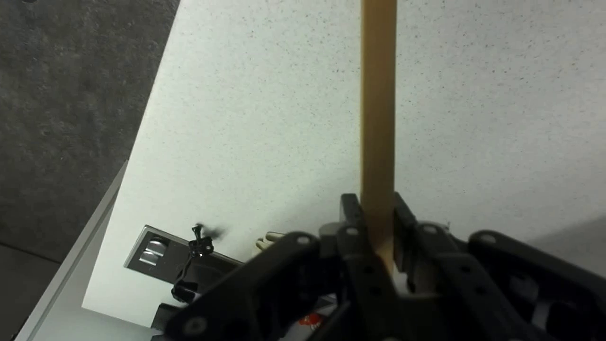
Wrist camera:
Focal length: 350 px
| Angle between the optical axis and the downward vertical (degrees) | 52 |
